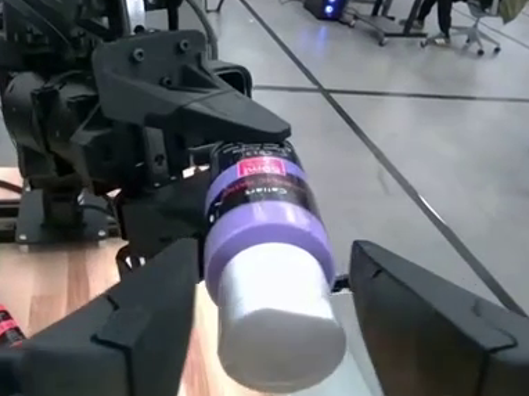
[INFO] TCP delta to the white cap seen at [273, 324] (millimetres; count right and up and forward as positive): (-3, -2, -23)
